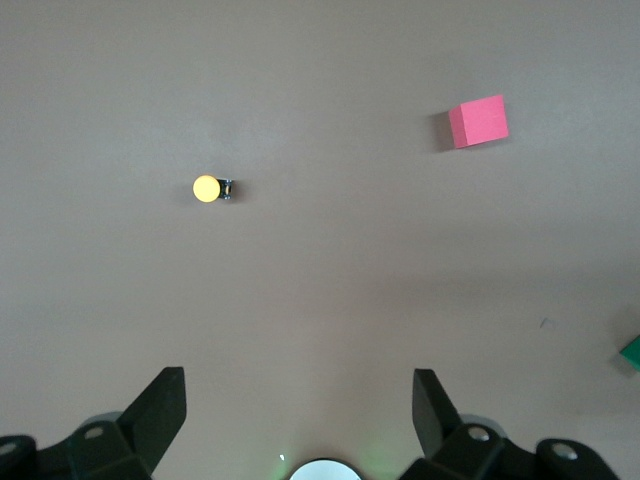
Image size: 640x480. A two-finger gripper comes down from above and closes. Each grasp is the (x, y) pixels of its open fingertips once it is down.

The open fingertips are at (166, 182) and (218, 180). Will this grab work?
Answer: No

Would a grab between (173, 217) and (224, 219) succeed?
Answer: No

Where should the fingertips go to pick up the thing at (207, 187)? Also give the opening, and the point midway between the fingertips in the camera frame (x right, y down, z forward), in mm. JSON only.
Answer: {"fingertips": [[209, 169], [215, 207]], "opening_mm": 58, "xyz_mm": [-166, -84, 581]}

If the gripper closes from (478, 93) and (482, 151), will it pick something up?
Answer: Yes

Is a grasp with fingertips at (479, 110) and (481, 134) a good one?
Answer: No

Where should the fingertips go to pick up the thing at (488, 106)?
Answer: [[458, 100], [487, 147]]

